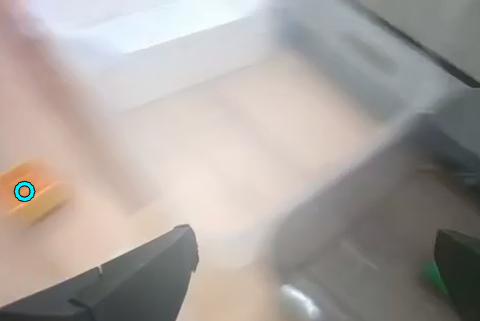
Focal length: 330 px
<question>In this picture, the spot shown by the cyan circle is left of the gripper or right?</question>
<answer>Left</answer>
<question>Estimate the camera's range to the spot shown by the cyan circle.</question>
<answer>0.219 m</answer>
